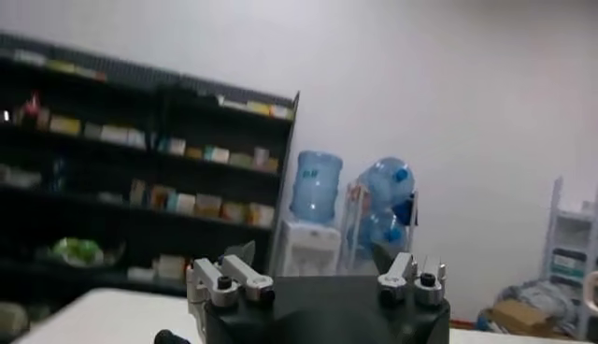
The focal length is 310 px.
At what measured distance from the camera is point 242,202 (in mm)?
1963

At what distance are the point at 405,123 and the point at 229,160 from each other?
1.253 m

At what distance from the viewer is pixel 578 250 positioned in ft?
7.591

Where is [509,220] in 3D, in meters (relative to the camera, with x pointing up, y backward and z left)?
(-0.351, -2.304, -1.582)

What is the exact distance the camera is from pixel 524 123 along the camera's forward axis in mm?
2349

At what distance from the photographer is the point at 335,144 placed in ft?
6.902

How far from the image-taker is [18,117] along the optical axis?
1563 millimetres

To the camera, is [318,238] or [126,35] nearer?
[318,238]

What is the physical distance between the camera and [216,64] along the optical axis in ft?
6.549

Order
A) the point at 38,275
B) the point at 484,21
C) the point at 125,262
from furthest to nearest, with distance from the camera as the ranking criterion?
1. the point at 484,21
2. the point at 125,262
3. the point at 38,275

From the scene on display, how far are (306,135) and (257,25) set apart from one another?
31.54 inches

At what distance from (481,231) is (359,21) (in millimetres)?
1762

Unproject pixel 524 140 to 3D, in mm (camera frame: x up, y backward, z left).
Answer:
(254, -2344, -1726)

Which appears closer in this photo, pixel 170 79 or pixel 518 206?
pixel 170 79

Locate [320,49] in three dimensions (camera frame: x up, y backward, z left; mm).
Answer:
(855, -2108, -133)

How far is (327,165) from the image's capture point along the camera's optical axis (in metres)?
1.755

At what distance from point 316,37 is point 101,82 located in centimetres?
135.2

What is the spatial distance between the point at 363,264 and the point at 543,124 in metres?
1.794

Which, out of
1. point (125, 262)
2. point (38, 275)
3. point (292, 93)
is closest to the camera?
point (38, 275)

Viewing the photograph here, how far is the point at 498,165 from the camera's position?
2.301 meters

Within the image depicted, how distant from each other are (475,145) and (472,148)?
0.107 feet

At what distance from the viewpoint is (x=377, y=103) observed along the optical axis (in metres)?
2.162

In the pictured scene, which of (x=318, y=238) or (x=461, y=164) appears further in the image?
(x=461, y=164)
